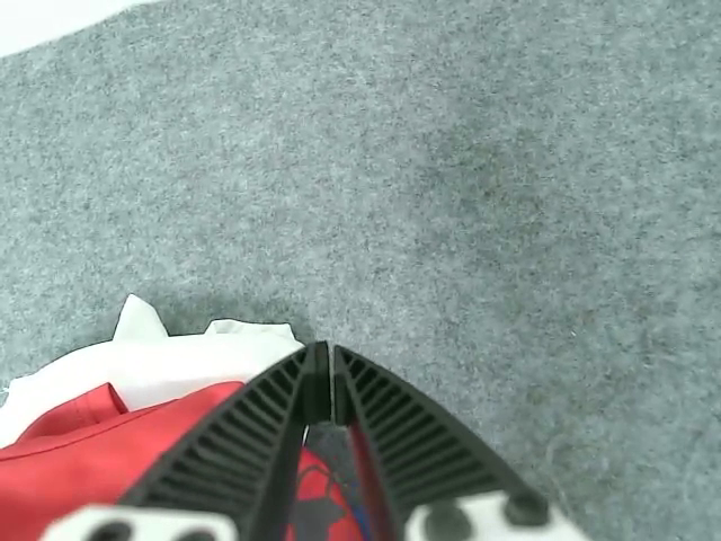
From the viewpoint of this photo, the red shirt at pixel (113, 450) is 21 centimeters away.
Measured in 3D, the distance from the red shirt at pixel (113, 450) to the surface at (214, 521) is 17 centimeters.
The white shirt at pixel (190, 356) sits 26 centimeters from the camera.
From the surface at (283, 247) to the white shirt at pixel (190, 356) it is 9 centimeters.
